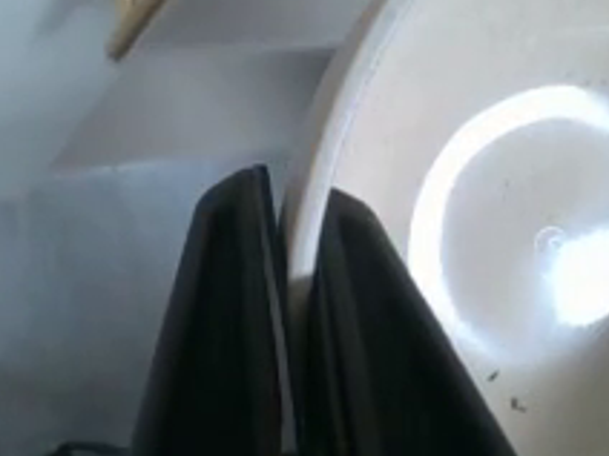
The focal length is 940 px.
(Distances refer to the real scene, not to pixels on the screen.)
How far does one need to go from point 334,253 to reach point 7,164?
56.5 cm

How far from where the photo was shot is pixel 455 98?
0.517ft

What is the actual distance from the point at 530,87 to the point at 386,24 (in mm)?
69

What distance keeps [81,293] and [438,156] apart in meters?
0.813

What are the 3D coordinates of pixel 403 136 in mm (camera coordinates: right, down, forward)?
(15, -15, 153)

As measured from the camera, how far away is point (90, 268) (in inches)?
36.99

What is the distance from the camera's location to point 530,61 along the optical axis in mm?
161

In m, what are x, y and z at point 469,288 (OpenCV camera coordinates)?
(0.029, 0.011, 0.170)

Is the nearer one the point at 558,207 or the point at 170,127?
the point at 558,207

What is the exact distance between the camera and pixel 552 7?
155mm

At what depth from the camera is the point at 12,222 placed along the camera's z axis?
908 mm

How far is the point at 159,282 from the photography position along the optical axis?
97.6 centimetres

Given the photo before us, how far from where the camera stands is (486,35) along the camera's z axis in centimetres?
15.1

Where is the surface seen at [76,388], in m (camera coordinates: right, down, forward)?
(-0.231, 0.161, 0.922)

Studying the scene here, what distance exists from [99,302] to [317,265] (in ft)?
2.855

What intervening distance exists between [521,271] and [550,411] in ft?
0.086

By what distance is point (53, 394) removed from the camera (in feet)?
2.986

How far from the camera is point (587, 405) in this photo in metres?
0.175

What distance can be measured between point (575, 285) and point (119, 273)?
81.5 centimetres

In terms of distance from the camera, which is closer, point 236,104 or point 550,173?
point 550,173

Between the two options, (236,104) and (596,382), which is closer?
(596,382)
